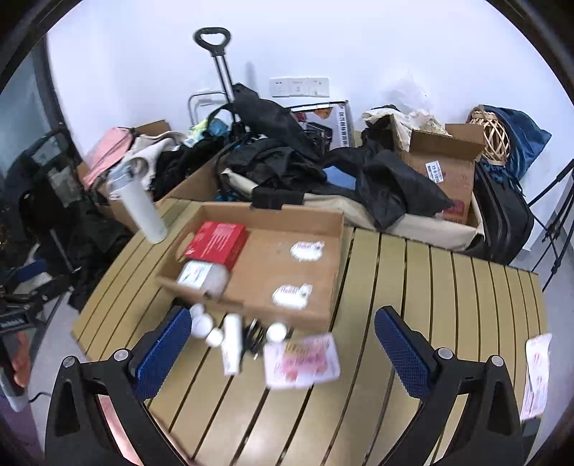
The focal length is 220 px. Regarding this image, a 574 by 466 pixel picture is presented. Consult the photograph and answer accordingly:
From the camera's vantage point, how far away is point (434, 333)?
11.30 inches

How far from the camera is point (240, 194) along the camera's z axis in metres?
0.662

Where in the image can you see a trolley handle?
[212,39]

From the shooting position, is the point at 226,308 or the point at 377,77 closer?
the point at 226,308

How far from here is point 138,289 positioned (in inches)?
16.64

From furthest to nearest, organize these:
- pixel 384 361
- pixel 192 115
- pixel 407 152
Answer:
pixel 192 115
pixel 407 152
pixel 384 361

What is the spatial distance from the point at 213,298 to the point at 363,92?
33.18 inches

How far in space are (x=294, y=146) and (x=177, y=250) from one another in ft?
1.712

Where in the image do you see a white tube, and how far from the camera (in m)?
(231,342), 0.308 m

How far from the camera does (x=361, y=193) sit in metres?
0.445

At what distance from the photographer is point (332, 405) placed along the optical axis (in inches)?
9.77

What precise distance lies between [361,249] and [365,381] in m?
0.253

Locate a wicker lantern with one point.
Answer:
(493, 138)

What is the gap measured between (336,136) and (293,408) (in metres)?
0.840

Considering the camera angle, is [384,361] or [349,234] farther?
[349,234]

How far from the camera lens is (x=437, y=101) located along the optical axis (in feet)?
1.739

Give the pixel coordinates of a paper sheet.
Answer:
(538, 373)

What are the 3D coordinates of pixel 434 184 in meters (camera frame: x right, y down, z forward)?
(0.304, -0.118, 0.357)

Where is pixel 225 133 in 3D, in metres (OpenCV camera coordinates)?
(-0.235, -0.445, 0.799)

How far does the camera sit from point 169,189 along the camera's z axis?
0.678 metres

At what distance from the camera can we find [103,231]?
670 mm
